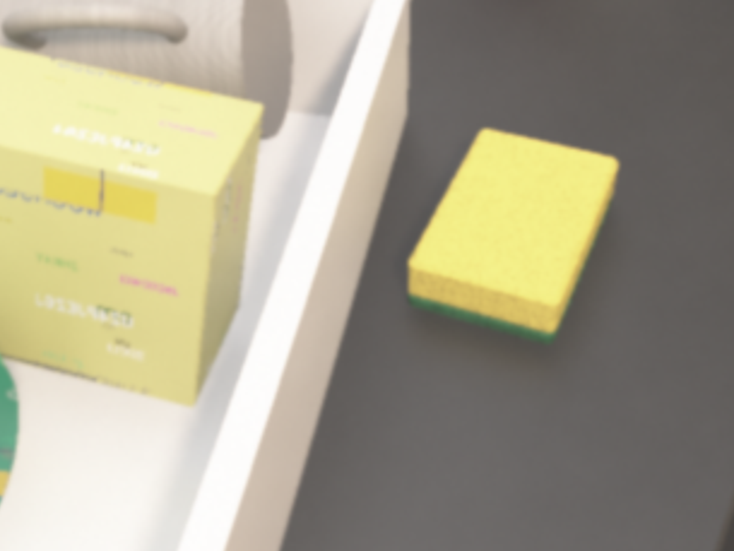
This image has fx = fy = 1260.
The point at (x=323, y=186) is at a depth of 0.470 metres.
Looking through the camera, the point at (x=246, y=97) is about 0.501 metres away.
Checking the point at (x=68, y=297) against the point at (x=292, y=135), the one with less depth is the point at (x=68, y=297).
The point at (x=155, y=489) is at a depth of 0.458 metres.
